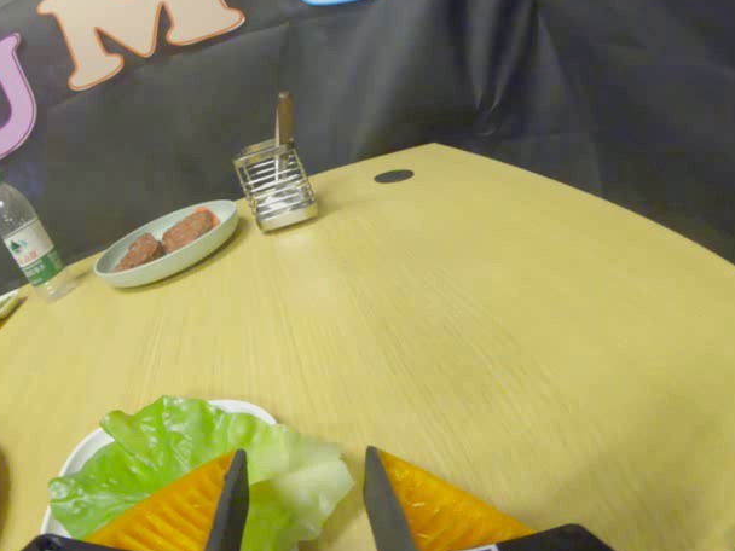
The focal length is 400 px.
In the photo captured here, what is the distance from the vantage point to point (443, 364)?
0.709 ft

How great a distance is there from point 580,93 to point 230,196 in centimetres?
82.7

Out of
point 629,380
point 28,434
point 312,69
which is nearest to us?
point 629,380

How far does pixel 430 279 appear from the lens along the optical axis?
0.988 feet

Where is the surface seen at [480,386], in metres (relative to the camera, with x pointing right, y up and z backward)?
(0.061, -0.065, -0.194)

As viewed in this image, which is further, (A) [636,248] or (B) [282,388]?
(A) [636,248]

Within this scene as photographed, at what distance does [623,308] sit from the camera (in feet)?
0.716

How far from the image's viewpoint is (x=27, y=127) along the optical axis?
0.575 m

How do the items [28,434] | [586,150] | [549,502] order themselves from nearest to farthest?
1. [549,502]
2. [28,434]
3. [586,150]

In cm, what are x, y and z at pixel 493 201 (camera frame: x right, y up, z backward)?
(14.1, 9.5, -41.7)

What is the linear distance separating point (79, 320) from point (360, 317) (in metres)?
0.356

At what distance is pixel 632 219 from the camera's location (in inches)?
12.43

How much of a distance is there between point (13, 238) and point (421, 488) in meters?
0.624

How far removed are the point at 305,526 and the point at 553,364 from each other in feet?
0.506

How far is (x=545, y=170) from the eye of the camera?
2.702 feet

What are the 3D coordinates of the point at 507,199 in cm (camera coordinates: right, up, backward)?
(15.6, 9.6, -41.4)

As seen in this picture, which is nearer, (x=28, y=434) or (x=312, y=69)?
(x=28, y=434)

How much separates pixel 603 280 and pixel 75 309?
0.575 m

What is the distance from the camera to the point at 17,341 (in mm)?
371

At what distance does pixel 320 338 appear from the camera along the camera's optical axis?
0.864 feet

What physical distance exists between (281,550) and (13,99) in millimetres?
1038

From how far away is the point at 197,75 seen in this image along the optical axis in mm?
645

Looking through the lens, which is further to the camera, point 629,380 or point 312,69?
point 312,69
